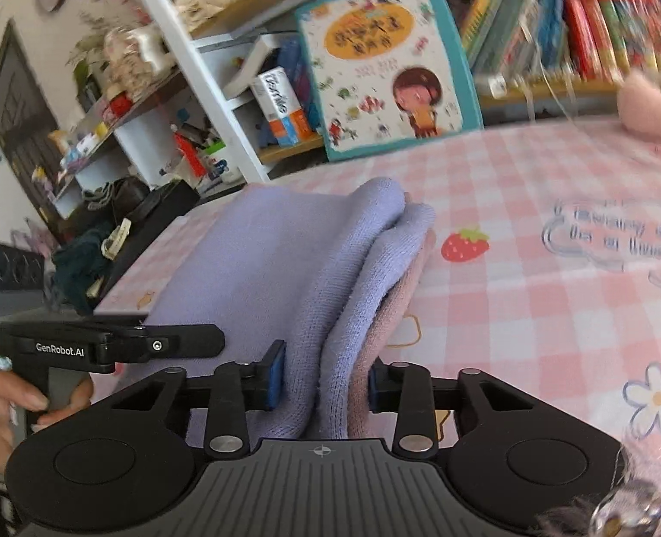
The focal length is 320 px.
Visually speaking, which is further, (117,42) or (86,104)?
(86,104)

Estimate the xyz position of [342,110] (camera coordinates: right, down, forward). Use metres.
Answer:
(0.020, -0.246, 0.462)

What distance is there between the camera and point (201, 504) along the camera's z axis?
0.126 feet

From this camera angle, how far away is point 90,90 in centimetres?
84.1

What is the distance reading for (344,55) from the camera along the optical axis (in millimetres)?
423

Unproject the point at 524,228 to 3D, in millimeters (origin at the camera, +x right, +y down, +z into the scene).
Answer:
(151, -31, 218)

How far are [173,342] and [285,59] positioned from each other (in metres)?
0.555

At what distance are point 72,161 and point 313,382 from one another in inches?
48.90

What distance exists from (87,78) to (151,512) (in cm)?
143.2

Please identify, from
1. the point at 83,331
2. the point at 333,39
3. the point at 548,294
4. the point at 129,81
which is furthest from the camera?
the point at 129,81

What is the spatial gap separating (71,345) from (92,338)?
0.013 metres

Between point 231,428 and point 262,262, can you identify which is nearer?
point 231,428

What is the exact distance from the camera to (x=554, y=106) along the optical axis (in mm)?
342

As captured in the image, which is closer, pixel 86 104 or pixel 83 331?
pixel 83 331

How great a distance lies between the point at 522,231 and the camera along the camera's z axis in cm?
21.6

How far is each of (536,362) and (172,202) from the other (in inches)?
29.15

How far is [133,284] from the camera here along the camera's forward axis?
0.488 metres

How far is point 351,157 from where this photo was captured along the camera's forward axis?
0.497 meters

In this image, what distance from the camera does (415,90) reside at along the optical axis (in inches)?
15.63

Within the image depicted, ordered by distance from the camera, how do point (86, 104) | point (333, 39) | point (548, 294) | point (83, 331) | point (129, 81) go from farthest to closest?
point (86, 104), point (129, 81), point (333, 39), point (548, 294), point (83, 331)

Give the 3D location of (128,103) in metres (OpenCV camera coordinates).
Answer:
(-0.513, -0.429, 0.631)

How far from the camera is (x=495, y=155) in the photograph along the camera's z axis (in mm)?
321

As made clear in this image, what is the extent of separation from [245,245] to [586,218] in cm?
25.5
